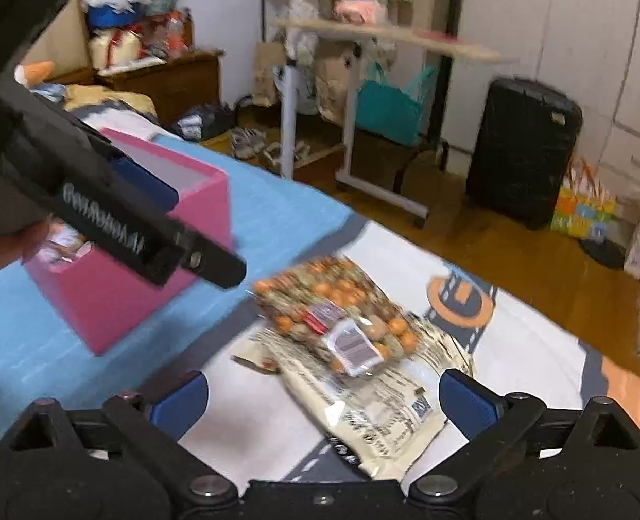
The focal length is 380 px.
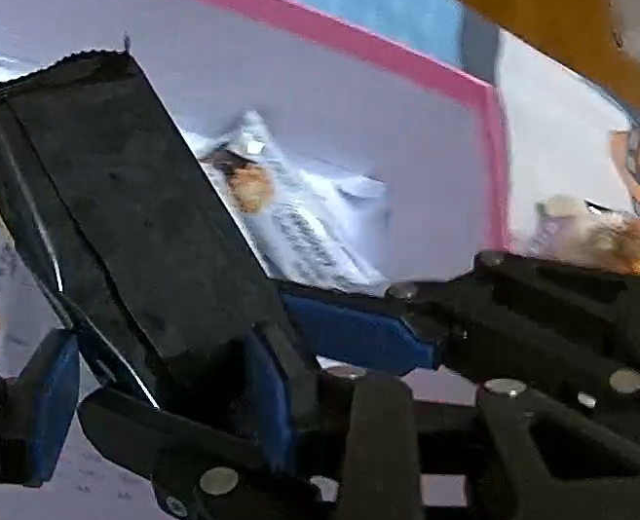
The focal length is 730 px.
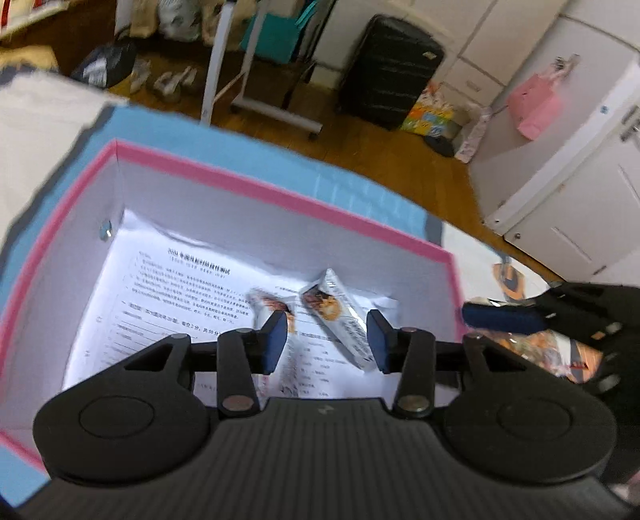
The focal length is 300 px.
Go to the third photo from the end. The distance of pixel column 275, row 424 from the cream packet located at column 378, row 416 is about 0.081m.
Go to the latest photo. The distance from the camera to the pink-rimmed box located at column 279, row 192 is 0.190m.
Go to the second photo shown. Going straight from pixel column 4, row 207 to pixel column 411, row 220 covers 0.216m.
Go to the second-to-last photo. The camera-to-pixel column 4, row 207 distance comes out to 0.142m.
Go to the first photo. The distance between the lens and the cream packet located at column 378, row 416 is 0.247m.
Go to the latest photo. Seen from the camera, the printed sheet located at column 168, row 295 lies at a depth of 0.213m.
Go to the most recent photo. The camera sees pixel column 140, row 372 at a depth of 0.065m.
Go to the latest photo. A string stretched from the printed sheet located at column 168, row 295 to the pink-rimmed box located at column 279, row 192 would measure 0.123m.
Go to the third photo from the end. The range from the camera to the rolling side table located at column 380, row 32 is 0.776m.
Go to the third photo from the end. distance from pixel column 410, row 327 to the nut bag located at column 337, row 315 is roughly 0.057m
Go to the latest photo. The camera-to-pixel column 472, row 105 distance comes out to 1.380m.
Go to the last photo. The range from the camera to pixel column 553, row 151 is 0.912m.
